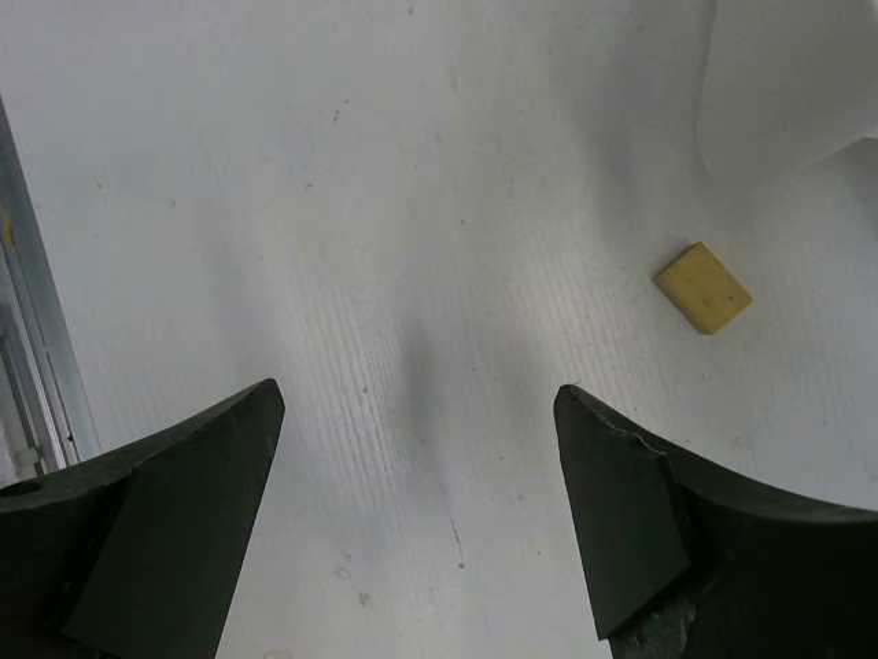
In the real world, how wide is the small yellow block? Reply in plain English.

About 0.032 meters.

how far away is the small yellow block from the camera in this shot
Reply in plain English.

Its depth is about 0.216 meters.

